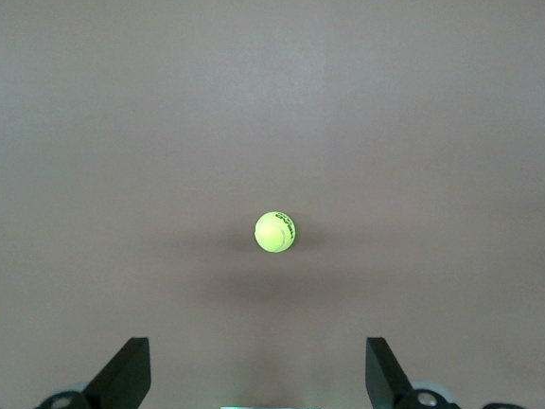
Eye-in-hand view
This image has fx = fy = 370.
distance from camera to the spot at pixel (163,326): 678 mm
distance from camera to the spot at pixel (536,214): 610 mm
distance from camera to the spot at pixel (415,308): 650 mm
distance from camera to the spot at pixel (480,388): 670 mm
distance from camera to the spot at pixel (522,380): 663 mm
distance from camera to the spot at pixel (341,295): 652 mm
